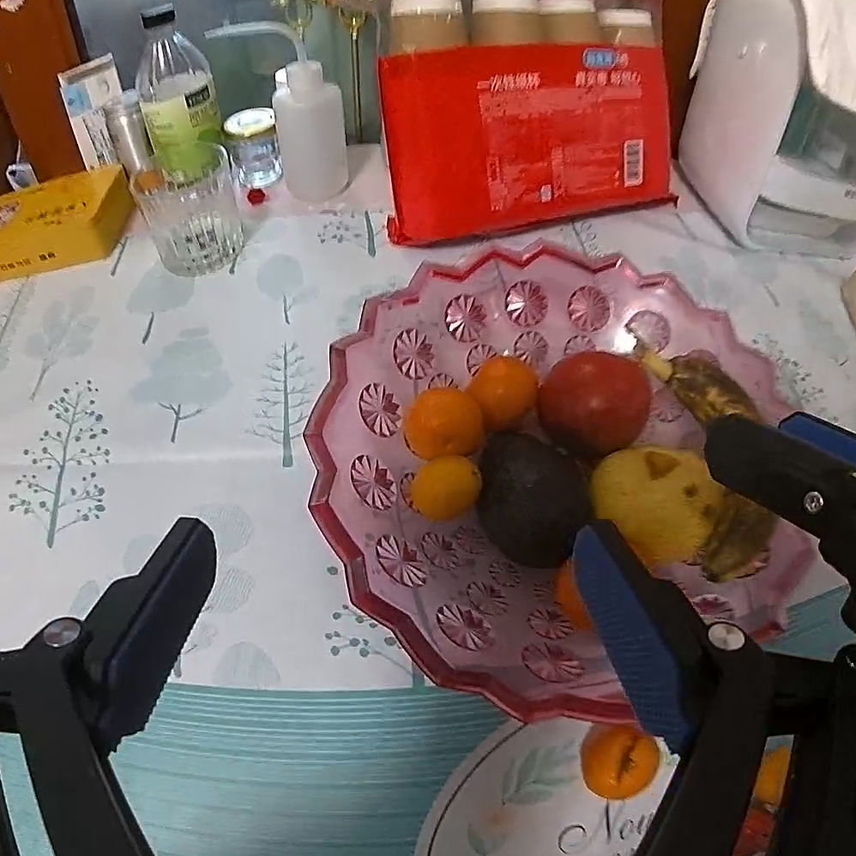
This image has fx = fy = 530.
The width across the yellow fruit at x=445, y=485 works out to 4 cm.
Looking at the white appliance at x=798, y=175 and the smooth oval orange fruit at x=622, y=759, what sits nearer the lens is the smooth oval orange fruit.
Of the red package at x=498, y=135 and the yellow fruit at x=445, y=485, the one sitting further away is the red package.
